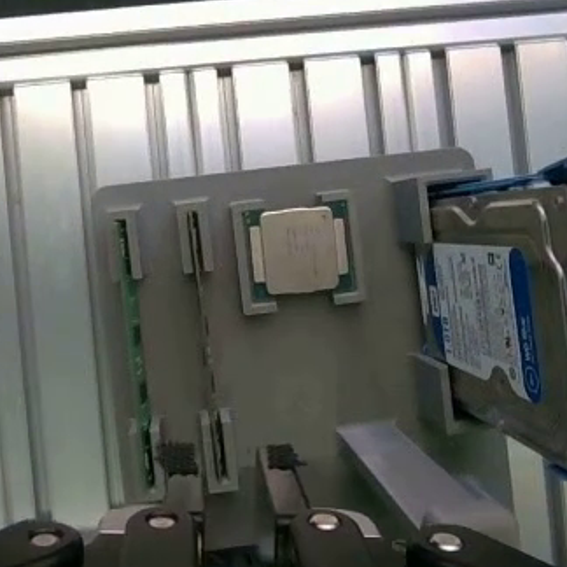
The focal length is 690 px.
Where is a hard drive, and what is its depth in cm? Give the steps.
Location: (539, 342)
Edge pixels: (520, 190), (556, 464)
Apparent size = sqrt((556 - 520)^2 + (464 - 190)^2) = 276 px
Real size ≈ 10.0 cm
Depth = focal length * real size / apparent size = 690 * 10.0 / 276 = 25.0 cm
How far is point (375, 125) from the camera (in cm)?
38.2
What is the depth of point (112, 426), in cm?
37.0
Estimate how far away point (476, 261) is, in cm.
29.2
